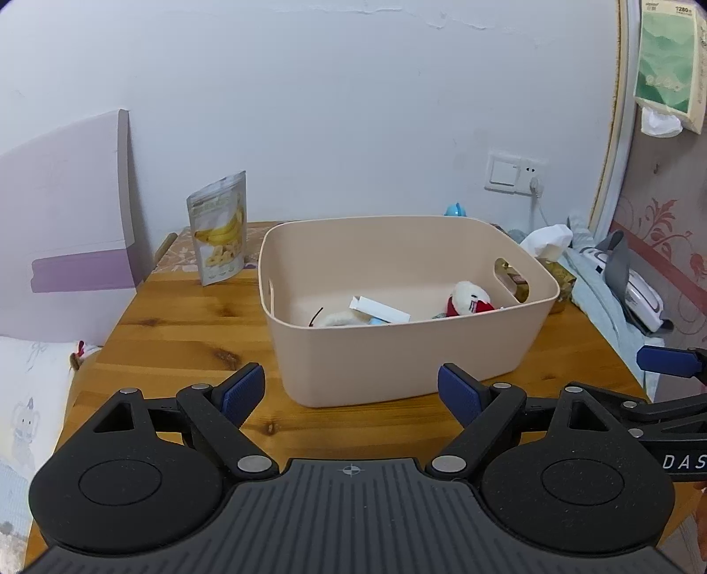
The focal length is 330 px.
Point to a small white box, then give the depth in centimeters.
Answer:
(380, 309), 33.5 centimeters

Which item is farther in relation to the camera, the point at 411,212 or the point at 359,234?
the point at 411,212

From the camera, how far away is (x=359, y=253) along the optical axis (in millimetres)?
418

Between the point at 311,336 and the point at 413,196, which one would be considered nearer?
the point at 311,336

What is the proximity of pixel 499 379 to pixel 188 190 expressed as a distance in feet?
2.176

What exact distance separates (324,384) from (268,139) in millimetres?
509

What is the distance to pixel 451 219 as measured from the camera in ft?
1.388

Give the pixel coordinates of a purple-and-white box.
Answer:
(75, 230)

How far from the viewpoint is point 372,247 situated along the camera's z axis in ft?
1.369

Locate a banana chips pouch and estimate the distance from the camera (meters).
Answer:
[220,230], 0.451 meters

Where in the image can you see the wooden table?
(177,336)

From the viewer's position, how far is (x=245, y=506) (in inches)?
1.86

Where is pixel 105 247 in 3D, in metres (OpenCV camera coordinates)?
(-0.519, -0.090, 0.548)

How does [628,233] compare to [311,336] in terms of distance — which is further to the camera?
[628,233]

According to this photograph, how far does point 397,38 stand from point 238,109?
33.7 cm

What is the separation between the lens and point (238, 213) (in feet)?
1.571

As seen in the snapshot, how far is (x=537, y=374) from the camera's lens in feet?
1.129

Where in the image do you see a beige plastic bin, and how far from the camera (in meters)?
(398,353), 0.259 meters

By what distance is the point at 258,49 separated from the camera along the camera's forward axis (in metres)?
0.478

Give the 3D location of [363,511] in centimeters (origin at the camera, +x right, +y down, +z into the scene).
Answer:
(0.2, 3.9, 4.8)

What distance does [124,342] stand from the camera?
357 millimetres

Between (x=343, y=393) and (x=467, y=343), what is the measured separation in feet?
0.387
